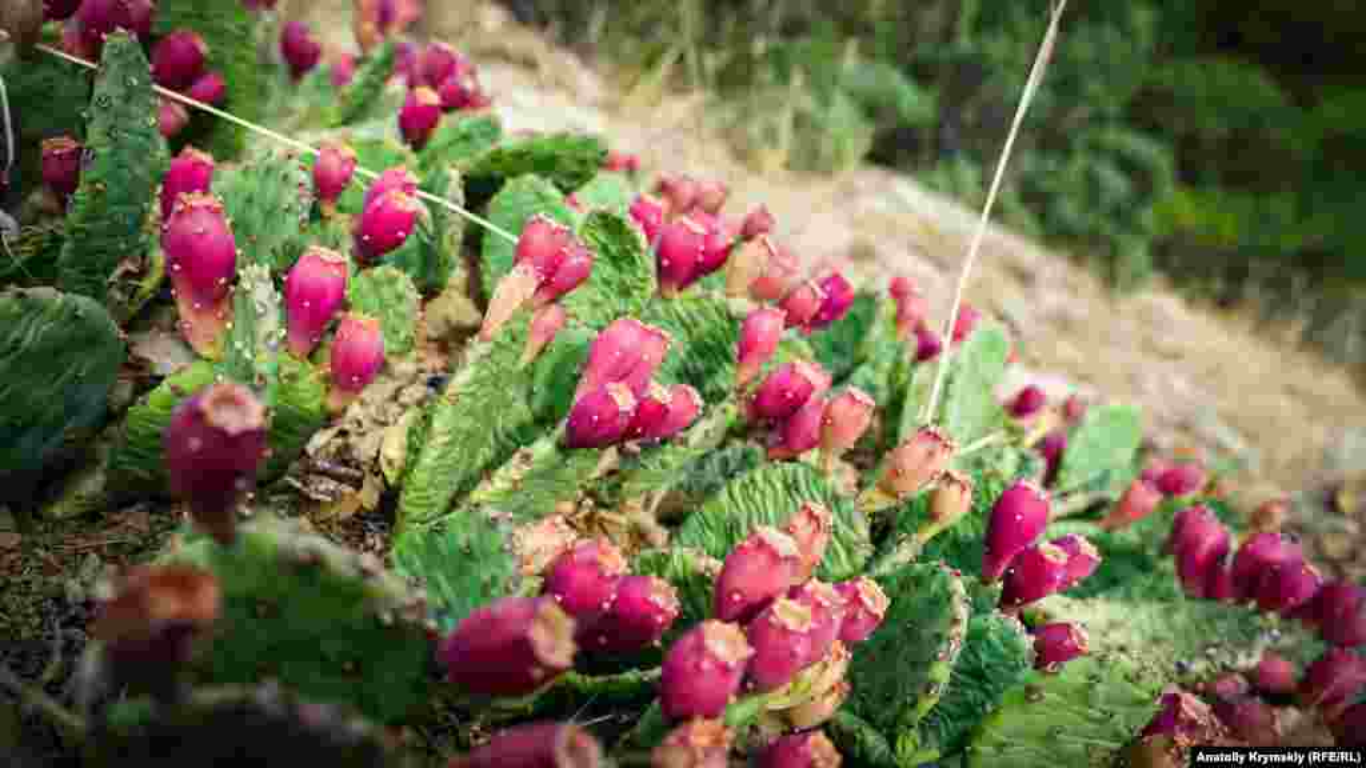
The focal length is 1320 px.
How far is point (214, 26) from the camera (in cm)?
50.0
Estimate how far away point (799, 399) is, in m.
0.426
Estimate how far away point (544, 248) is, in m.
0.390
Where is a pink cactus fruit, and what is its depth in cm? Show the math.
Position in the image: (200, 268)
Opposite edges: (194, 194), (208, 358)
Size in pixels = √((208 − 194)² + (358 − 194)²) = 165 px
Physical size ≈ 4.5 cm
Depth = focal length × physical size / size in pixels = 1320 × 4.5 / 165 = 36.0 cm
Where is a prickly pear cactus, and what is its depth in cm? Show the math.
Position in the image: (314, 622)
Opposite edges: (171, 548), (434, 679)
Size in pixels = √((434 − 171)² + (679 − 548)²) = 294 px
Physical size ≈ 5.9 cm
Depth = focal length × physical size / size in pixels = 1320 × 5.9 / 294 = 26.5 cm
